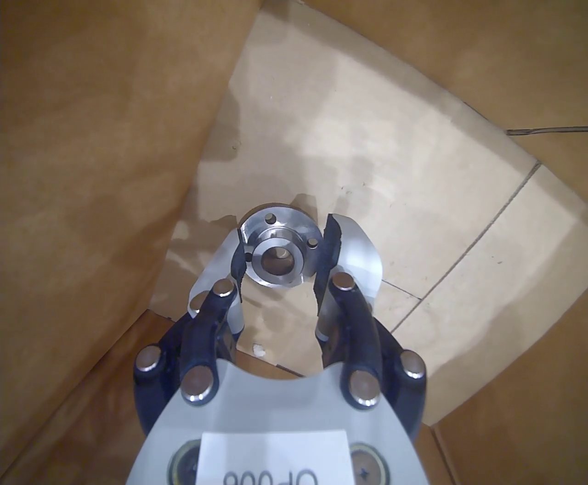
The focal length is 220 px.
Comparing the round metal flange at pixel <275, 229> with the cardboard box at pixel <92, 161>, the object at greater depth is the round metal flange.
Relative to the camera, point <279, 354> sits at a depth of 17.6cm.
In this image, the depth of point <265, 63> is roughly 10.8cm.
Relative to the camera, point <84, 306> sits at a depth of 8.8cm.
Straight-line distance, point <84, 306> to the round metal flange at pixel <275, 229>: 8.9cm.
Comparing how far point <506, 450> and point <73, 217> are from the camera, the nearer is point <73, 217>.
